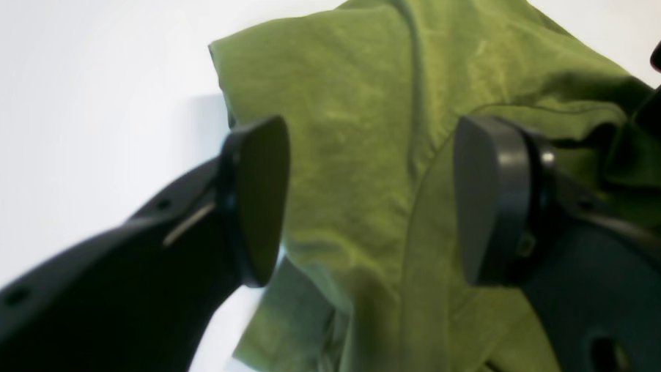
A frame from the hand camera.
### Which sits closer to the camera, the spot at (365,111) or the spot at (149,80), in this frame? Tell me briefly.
Should be the spot at (365,111).

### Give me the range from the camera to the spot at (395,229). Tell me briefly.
17.8 centimetres.

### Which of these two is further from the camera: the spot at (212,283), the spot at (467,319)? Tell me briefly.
the spot at (467,319)

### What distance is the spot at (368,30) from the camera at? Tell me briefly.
About 20.0 centimetres.

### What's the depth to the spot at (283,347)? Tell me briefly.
Depth: 17.5 centimetres.

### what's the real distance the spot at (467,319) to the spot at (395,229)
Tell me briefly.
Estimated: 4.8 centimetres.

